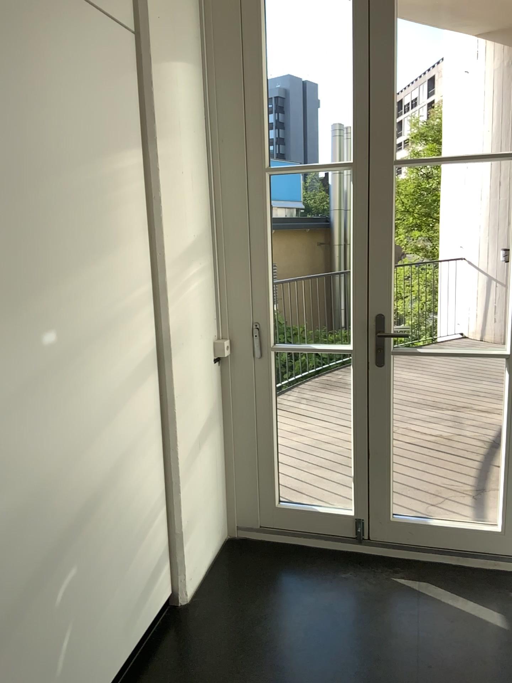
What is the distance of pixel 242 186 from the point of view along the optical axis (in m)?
2.48

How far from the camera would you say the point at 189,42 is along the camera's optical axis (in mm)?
2322

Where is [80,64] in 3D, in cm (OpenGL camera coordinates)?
(-50, 78, -161)

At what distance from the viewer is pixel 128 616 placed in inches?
76.5

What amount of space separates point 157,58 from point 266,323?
117cm

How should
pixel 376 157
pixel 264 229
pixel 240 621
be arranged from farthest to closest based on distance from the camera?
1. pixel 264 229
2. pixel 376 157
3. pixel 240 621

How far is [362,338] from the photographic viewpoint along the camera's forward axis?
2.48m

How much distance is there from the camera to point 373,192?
2348mm

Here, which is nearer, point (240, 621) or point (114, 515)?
point (114, 515)

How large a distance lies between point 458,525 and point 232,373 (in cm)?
122

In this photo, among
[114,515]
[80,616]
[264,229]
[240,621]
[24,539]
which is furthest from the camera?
[264,229]

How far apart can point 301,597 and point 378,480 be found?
61cm

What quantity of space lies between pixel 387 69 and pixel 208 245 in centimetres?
101

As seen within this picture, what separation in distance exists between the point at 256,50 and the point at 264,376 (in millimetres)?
1404

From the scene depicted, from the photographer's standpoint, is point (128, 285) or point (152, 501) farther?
point (152, 501)

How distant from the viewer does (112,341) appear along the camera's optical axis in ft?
5.91

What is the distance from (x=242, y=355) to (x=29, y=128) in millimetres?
1457

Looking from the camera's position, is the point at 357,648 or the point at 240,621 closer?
the point at 357,648

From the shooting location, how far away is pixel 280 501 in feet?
9.06

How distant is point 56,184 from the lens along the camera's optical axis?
1.50m

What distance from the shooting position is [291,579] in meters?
2.46

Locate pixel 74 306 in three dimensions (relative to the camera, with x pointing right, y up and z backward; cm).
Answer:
(-51, 9, -159)

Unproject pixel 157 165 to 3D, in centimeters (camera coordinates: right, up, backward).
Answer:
(-35, 62, -202)
